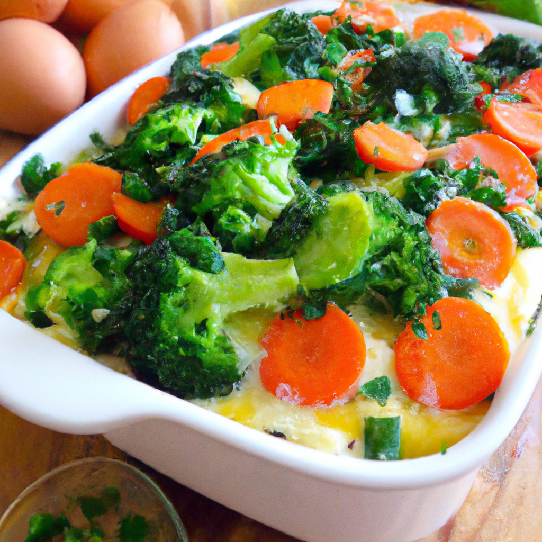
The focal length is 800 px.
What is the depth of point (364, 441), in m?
0.223
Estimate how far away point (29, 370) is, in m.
0.227
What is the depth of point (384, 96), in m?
0.289
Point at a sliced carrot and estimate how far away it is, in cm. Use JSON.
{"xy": [452, 356], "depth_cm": 23.4}
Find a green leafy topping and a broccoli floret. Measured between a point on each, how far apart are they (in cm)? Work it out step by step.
Green leafy topping: pixel (382, 437), depth ~ 22.0 cm
Broccoli floret: pixel (196, 313), depth ~ 22.7 cm
Gap in the image plane ~ 6.2 cm
Depth gap = 22.7 - 22.0 = 0.7 cm
Distance = sqrt(gap in the image plane**2 + depth gap**2) = sqrt(6.2**2 + 0.7**2) = 6.2 cm
